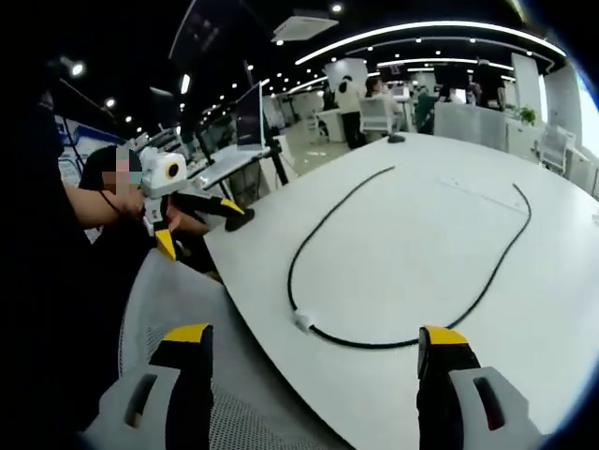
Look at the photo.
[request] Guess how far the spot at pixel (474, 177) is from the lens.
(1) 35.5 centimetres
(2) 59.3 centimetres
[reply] 1
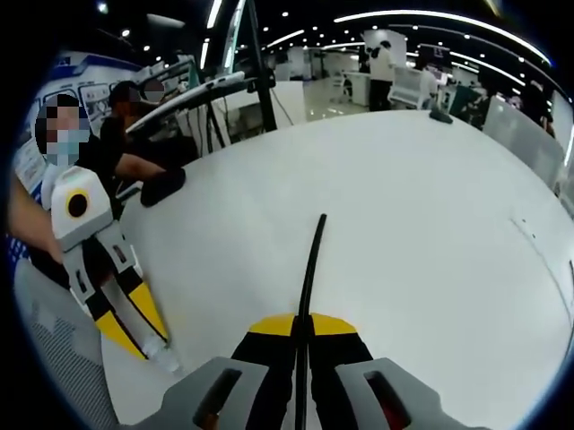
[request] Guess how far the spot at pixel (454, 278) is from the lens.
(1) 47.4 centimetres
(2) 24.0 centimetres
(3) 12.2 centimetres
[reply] 3
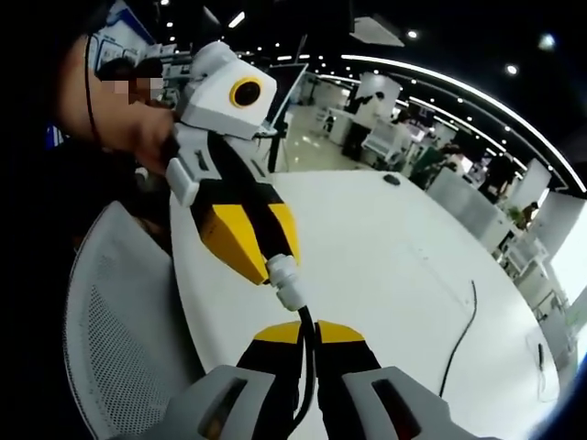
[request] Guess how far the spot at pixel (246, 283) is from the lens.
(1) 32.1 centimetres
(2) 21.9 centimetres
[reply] 1
